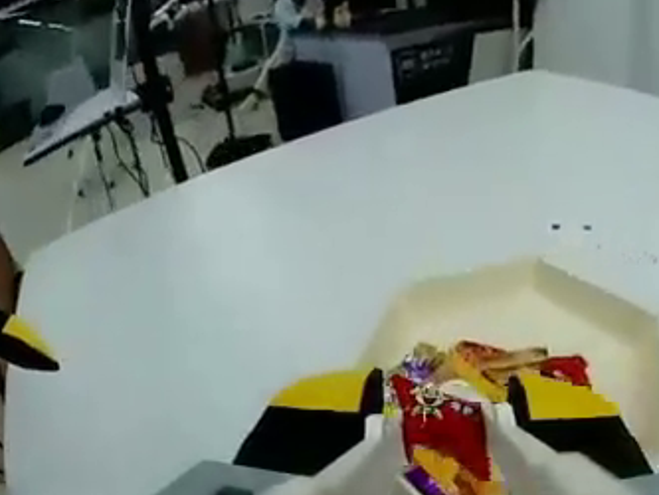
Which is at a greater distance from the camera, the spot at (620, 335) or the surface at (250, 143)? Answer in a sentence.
Of the spot at (620, 335) and the surface at (250, 143), the more distant from the viewpoint is the surface at (250, 143).

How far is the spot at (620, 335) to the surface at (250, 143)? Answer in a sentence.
The vector from the spot at (620, 335) to the surface at (250, 143) has a length of 2.95 meters.

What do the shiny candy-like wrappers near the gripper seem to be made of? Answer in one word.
Plastic

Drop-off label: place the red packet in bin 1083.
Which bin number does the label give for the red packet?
Bin 1083

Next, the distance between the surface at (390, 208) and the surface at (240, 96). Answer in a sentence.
The segment joining the surface at (390, 208) and the surface at (240, 96) has a length of 3.85 meters.

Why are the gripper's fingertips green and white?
They aren't green and white; the gripper's fingertips are yellow and black.

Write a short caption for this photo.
Robot gripper over colorful wrapped snacks

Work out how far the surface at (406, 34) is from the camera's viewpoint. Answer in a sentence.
The surface at (406, 34) has a depth from the camera of 1.96 meters.

